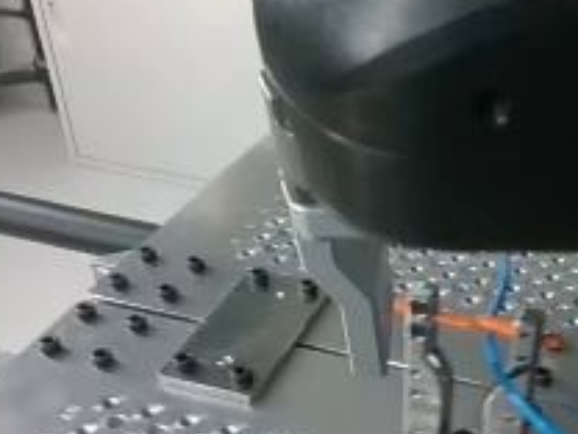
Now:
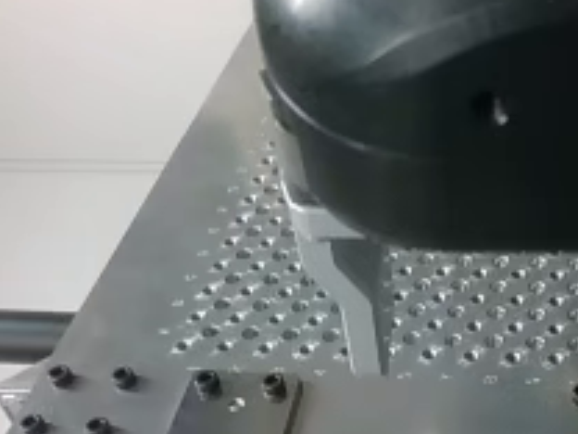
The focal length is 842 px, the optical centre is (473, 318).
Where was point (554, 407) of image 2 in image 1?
[525, 345]
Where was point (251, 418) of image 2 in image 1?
[285, 307]
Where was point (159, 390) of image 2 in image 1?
[220, 278]
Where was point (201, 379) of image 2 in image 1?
[255, 272]
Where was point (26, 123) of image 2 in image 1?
[154, 137]
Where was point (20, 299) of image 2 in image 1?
hidden
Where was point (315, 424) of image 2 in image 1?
[334, 321]
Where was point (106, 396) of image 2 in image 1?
[179, 273]
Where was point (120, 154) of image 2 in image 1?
hidden
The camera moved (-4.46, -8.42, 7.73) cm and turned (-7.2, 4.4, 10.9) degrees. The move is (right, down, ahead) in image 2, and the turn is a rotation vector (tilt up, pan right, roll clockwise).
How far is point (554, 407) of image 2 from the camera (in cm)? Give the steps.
Match in image 1: (525, 345)
Lens distortion: small
Corrected for the turn = (525, 345) rotated by (7.2, -4.4, -10.9) degrees = (455, 235)
Disparity in y = 235 - 407 = -172 px
Pixels from centre = 235 - 318 = -83 px
Depth = (focal length * move down - pixels from centre * move ahead) / disparity = (842 * (-8.42) - (-83) * 7.73) / (-172) = (-7089.64 - (-641.59)) / (-172) = -6448.05 / (-172) = 37.5 cm
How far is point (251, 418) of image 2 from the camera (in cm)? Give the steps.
Match in image 1: (285, 307)
Lens distortion: small
Corrected for the turn = (285, 307) rotated by (7.2, -4.4, -10.9) degrees = (206, 243)
Disparity in y = 243 - 418 = -175 px
Pixels from centre = 243 - 318 = -75 px
Depth = (focal length * move down - pixels from centre * move ahead) / disparity = (842 * (-8.42) - (-75) * 7.73) / (-175) = (-7089.64 - (-579.75)) / (-175) = -6509.89 / (-175) = 37.2 cm
